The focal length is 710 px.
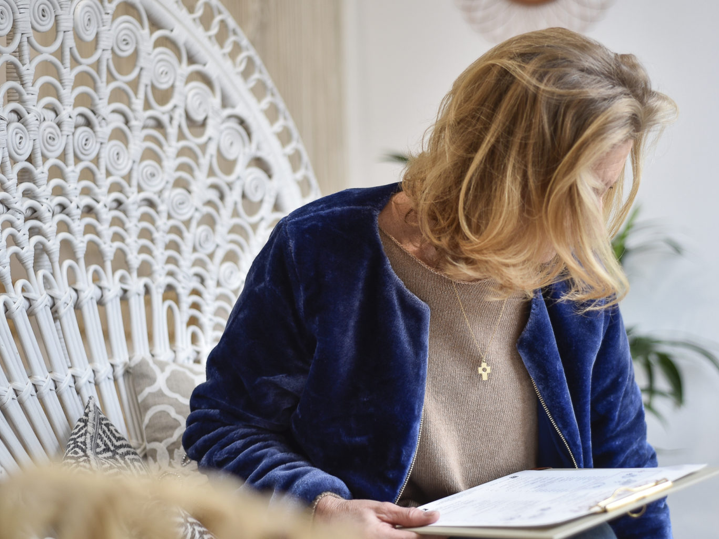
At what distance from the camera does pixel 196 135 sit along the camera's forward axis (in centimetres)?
181

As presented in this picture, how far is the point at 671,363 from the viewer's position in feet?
5.79

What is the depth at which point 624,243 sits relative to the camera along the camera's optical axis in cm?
181

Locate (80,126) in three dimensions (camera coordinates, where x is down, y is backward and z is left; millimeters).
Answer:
(-260, -1323, 503)

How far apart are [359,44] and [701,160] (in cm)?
124

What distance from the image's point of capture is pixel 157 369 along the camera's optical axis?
52.3 inches

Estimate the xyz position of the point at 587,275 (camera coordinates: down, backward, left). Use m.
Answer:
(0.01, -0.95, -0.31)

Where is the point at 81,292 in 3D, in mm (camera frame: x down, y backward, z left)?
(40, -1256, 476)

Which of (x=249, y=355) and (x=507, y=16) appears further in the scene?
(x=507, y=16)

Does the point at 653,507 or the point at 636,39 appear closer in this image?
the point at 653,507

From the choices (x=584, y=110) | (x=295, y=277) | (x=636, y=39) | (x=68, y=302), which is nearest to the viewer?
(x=584, y=110)

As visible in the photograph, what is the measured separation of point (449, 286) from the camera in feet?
3.40

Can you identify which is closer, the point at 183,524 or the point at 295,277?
the point at 183,524

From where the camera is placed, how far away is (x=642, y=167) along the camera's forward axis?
947 mm

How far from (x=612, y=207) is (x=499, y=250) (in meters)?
0.22

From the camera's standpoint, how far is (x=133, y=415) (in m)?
1.33

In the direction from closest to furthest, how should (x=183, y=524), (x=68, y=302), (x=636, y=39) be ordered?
(x=183, y=524) < (x=68, y=302) < (x=636, y=39)

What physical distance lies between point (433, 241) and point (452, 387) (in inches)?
8.7

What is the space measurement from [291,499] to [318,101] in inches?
67.9

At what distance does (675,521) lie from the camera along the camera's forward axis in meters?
1.96

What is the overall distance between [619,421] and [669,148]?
1.07 meters

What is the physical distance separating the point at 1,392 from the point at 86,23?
0.67 m

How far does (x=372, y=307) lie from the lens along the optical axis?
102 cm
